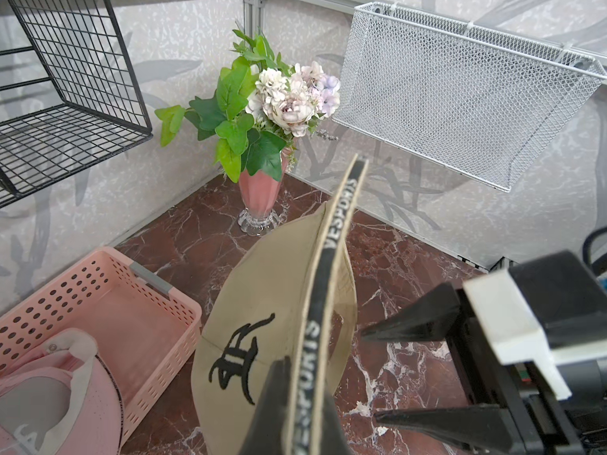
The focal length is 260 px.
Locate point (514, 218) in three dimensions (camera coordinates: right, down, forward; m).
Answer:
(0.457, -0.019, 0.590)

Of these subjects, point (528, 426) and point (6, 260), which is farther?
point (6, 260)

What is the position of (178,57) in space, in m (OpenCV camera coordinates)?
(-0.248, -0.315, 0.512)

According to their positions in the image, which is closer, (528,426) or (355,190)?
(355,190)

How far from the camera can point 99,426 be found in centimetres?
25.8

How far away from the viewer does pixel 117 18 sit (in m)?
0.398

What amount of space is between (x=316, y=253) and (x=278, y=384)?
3.8cm

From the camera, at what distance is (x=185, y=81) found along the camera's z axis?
1.789 feet

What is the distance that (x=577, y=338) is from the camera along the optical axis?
113 millimetres

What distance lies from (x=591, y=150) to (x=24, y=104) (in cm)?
87.6

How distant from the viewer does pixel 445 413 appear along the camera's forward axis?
0.551 feet

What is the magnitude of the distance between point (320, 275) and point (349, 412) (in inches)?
15.82

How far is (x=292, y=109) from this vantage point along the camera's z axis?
0.353 meters

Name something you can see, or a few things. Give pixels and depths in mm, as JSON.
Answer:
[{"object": "pink basket", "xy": [22, 328], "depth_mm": 347}]

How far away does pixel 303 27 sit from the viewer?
0.590m

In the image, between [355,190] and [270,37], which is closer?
[355,190]

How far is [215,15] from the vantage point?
54.1cm

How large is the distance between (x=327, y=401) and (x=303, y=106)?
344 mm
